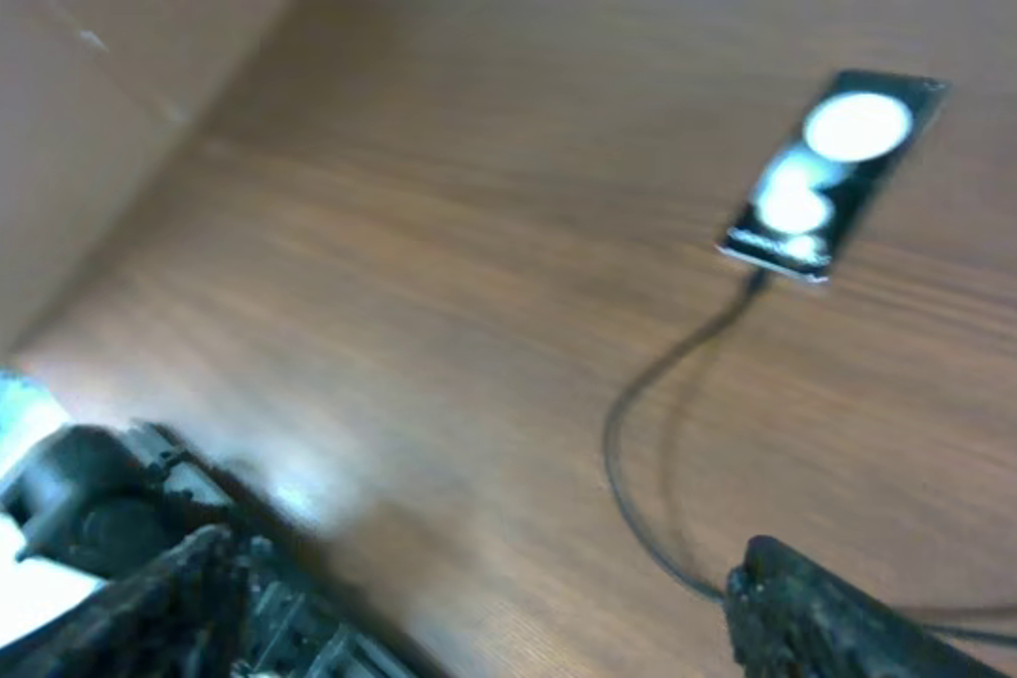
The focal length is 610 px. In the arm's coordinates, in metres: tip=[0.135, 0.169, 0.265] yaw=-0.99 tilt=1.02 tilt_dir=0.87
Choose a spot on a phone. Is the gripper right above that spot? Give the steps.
Phone: at (871, 113)
Where the gripper would land: (729, 653)
Offset right in the picture ≈ 0.151 m
Offset up in the picture ≈ 0.323 m
Picture right, in the arm's axes = (cos(yaw), sin(yaw)) = (cos(-0.99), sin(-0.99)) = (0.549, -0.836)
Picture up, in the arm's axes = (-sin(yaw), cos(yaw)) = (0.836, 0.549)
Move = offset right × picture right + offset up × picture up = 0.151 × (0.549, -0.836) + 0.323 × (0.836, 0.549) = (0.353, 0.051) m
Goal = tip + move = (0.135, 0.169) + (0.353, 0.051) = (0.488, 0.220) m
Distance to move = √(0.353² + 0.051²) = 0.357 m
Lined up (within 0.02 m)? 0.357 ≥ 0.02, so no
